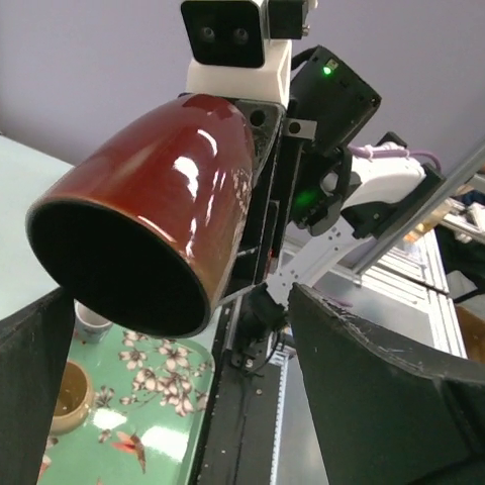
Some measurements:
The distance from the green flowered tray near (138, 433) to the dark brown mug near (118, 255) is 55.9cm.
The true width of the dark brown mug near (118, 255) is 6.3cm.
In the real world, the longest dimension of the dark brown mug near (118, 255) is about 9.6cm.
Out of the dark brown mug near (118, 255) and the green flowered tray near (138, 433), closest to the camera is the dark brown mug.
